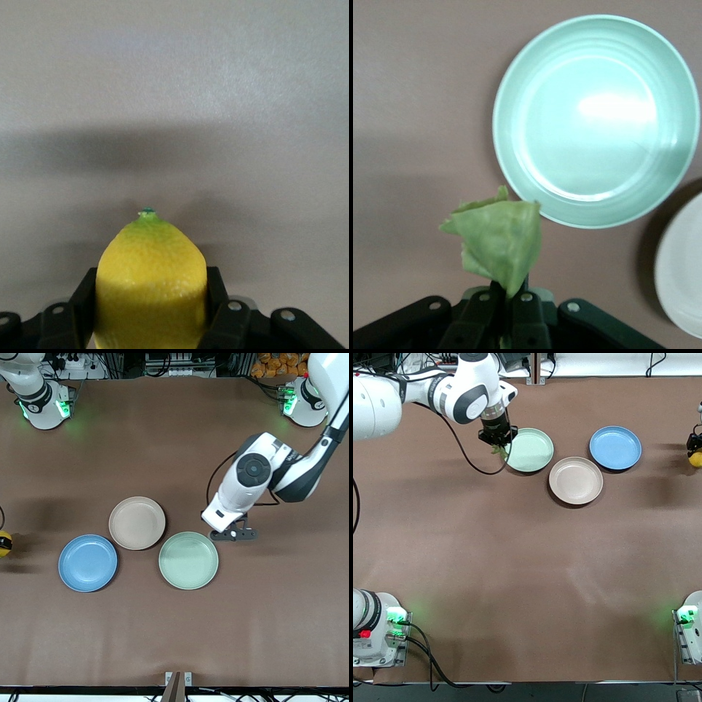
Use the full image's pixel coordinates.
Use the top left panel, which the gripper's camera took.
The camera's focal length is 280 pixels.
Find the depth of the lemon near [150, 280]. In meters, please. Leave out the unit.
0.12

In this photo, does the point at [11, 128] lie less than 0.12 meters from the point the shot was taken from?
No.

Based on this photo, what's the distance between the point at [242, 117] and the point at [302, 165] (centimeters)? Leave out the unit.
5

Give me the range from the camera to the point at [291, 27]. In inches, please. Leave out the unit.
6

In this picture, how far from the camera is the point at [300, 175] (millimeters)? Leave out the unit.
179

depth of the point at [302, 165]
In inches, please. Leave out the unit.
7

